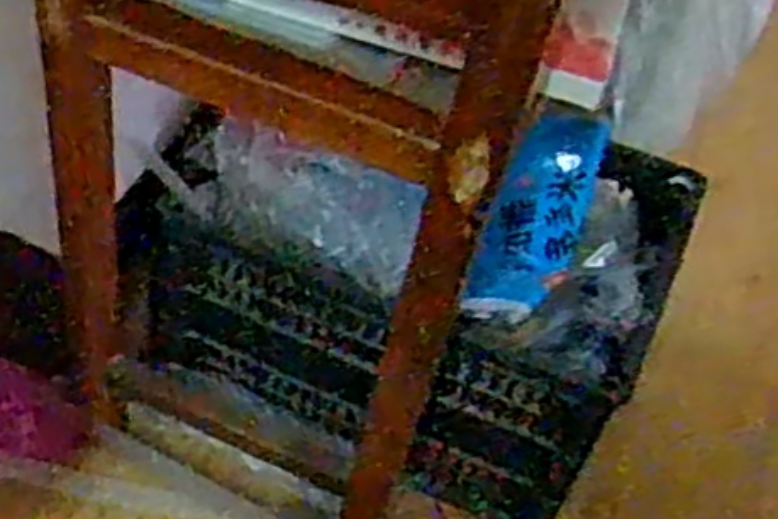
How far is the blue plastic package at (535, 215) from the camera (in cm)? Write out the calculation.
Edges: (571, 109), (502, 318)
Physical size: about 20.3 cm
Size in the image = sqrt((571 - 502)^2 + (318 - 109)^2) = 220 px
Focal length: about 1030 px
Depth = focal length * physical size / size in the image = 1030 * 20.3 / 220 = 95.0 cm
